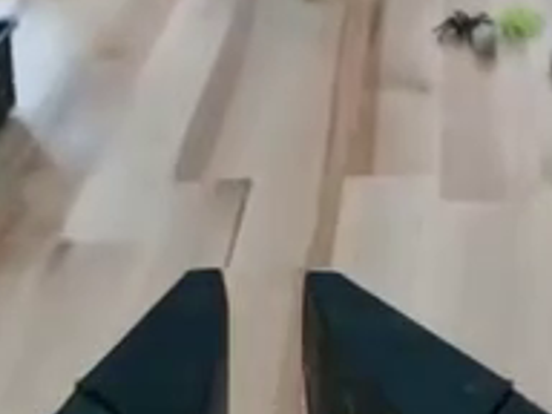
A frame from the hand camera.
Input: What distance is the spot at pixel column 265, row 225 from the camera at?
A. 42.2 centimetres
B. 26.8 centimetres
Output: A.
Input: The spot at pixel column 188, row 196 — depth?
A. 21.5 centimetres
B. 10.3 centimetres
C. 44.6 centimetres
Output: C.
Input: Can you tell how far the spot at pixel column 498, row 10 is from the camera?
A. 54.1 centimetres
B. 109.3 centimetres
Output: A.
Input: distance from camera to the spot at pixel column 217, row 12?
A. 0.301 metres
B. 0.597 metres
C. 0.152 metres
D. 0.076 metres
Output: B.
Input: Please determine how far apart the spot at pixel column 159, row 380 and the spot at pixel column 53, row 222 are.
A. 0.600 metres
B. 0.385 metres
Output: B.
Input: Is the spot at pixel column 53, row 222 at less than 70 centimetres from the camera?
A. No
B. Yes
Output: B.
